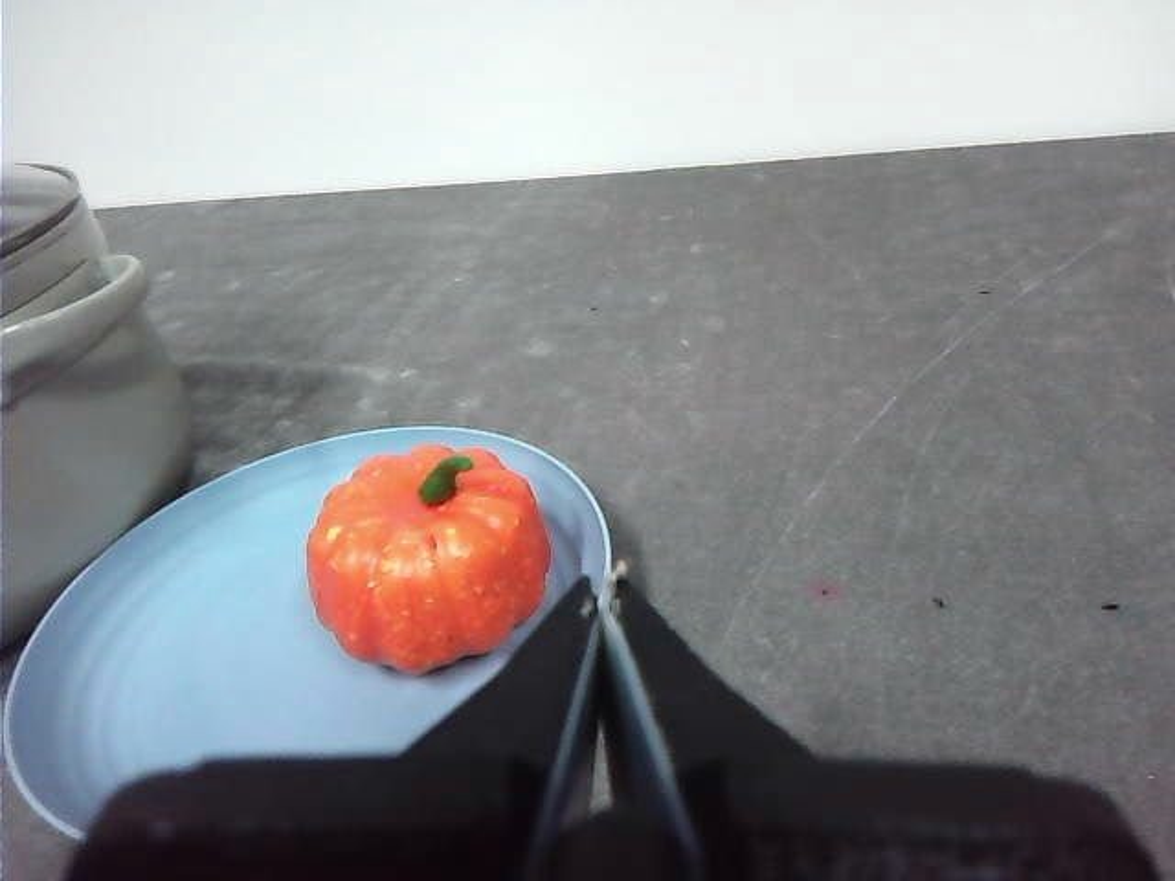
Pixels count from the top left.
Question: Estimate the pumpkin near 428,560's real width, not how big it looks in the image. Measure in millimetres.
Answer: About 78 mm, judging by the image.

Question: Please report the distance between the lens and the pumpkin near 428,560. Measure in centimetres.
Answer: The depth is 25.6 cm.

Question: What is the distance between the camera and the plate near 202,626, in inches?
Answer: It's roughly 12.4 in from the lens.

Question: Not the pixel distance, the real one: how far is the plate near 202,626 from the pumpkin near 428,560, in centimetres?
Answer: My estimate is 11.8 cm.

